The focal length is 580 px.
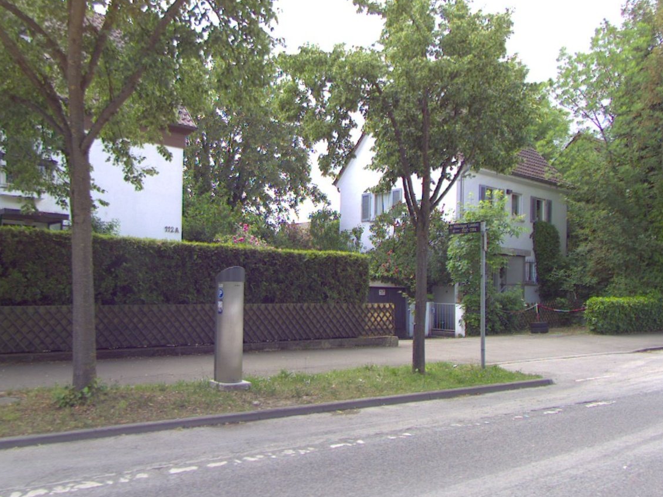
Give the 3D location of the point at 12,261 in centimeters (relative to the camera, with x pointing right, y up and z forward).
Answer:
(-576, -21, 971)

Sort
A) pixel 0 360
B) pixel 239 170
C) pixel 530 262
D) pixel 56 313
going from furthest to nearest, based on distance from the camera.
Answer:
pixel 530 262 → pixel 239 170 → pixel 56 313 → pixel 0 360

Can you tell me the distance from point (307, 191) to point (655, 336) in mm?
17734

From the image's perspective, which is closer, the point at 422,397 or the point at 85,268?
the point at 85,268

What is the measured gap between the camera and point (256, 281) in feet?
42.9

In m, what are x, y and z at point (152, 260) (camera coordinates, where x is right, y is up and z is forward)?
(-3.62, -0.23, 11.27)

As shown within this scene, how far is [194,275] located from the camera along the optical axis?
38.9ft

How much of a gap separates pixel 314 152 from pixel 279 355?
3951mm

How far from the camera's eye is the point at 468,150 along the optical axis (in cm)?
1078

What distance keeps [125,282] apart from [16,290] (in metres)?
2.08

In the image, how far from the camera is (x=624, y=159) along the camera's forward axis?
2861 cm

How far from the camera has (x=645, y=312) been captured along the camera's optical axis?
23.9m

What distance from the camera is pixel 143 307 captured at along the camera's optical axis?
11115 mm

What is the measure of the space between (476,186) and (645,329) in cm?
825

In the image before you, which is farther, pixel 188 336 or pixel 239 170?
pixel 239 170

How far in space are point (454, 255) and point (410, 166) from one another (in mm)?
14278

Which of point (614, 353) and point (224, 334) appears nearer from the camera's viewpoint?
point (224, 334)

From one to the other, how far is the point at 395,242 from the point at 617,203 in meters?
8.79

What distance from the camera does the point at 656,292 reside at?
24.7 m

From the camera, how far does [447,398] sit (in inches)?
334

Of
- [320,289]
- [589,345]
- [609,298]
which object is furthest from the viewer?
[609,298]

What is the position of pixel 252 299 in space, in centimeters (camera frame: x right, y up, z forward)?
(-179, -110, 1285)

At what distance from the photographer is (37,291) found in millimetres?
10321
